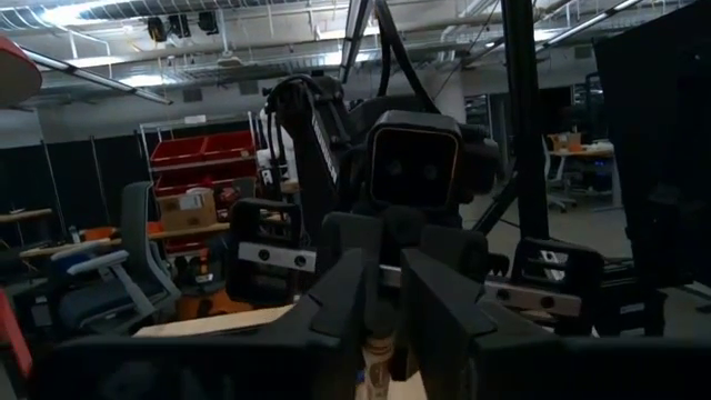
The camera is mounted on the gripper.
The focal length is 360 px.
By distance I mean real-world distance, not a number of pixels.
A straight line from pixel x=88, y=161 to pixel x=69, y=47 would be 1.39 metres long.
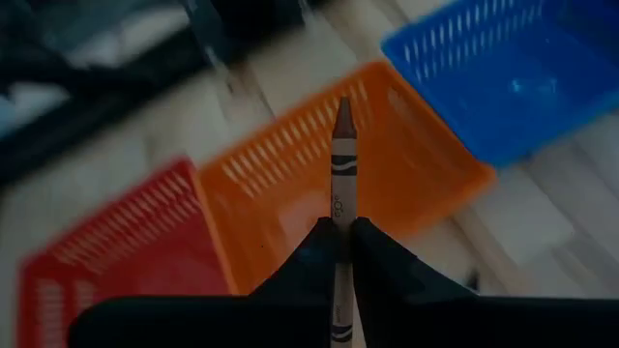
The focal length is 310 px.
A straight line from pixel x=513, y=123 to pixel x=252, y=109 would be 0.22 metres long.
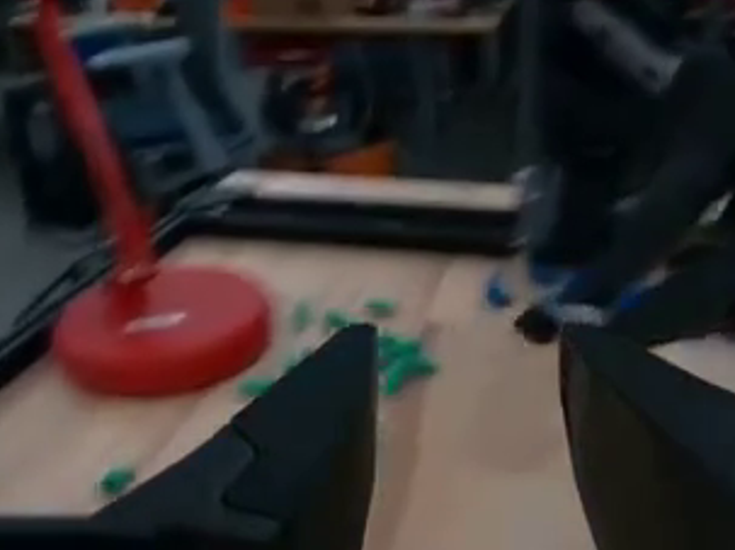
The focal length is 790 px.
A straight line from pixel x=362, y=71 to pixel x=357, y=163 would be 0.50 metres long.
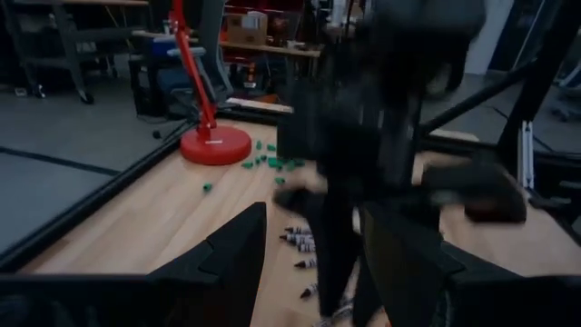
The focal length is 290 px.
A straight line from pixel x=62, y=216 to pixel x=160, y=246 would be 0.14 metres long.
